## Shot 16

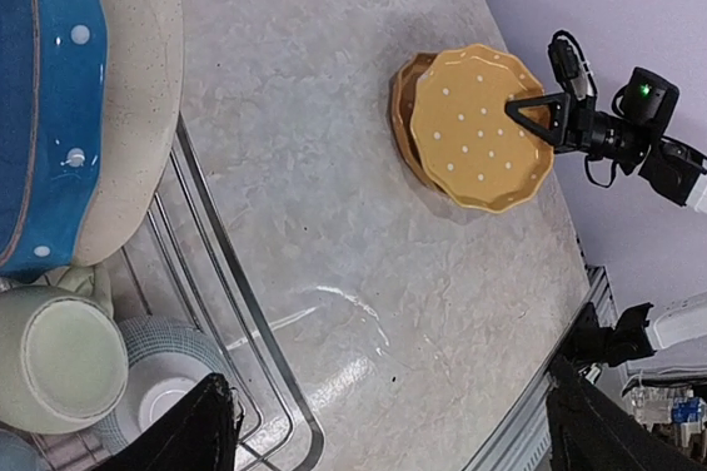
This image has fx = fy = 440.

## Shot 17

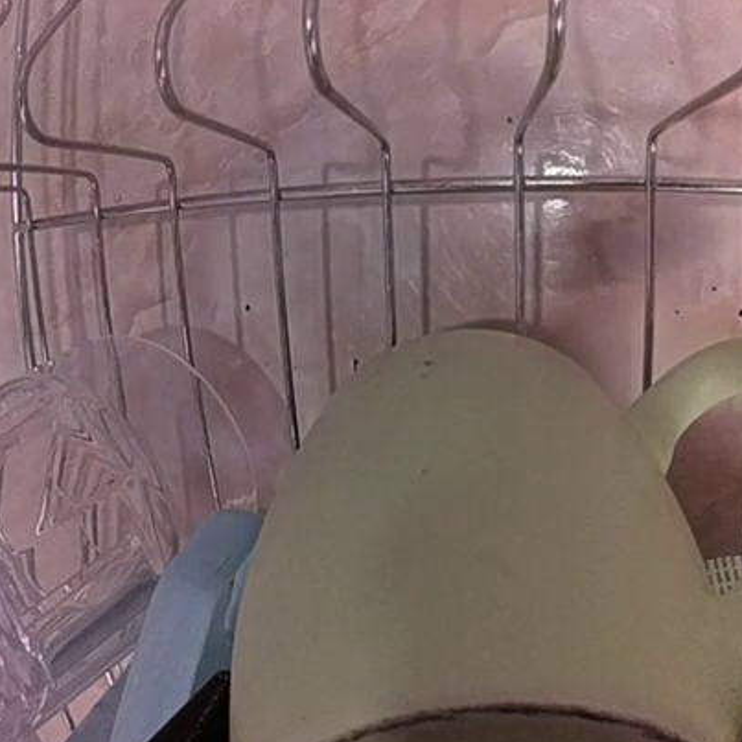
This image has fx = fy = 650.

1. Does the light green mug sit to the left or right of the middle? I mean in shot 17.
right
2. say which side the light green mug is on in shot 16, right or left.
left
